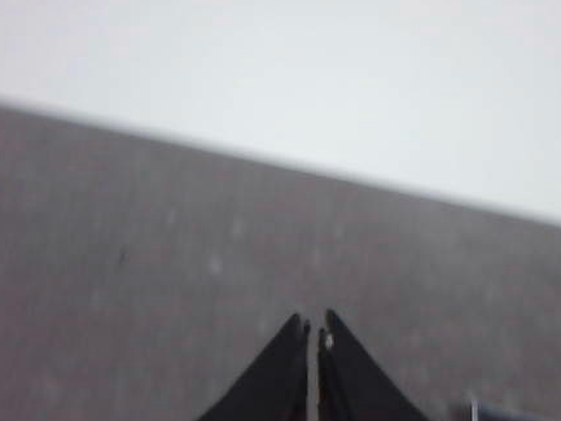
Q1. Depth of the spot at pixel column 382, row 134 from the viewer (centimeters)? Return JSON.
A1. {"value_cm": 75.8}

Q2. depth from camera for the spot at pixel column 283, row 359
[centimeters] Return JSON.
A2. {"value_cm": 10.3}

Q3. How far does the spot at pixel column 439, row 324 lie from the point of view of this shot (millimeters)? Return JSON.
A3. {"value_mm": 532}

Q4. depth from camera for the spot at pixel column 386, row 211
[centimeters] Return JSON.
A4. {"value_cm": 72.5}

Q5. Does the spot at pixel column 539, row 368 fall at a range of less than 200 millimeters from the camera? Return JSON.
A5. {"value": false}

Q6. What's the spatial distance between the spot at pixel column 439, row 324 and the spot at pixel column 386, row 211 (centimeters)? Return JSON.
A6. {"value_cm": 21.8}

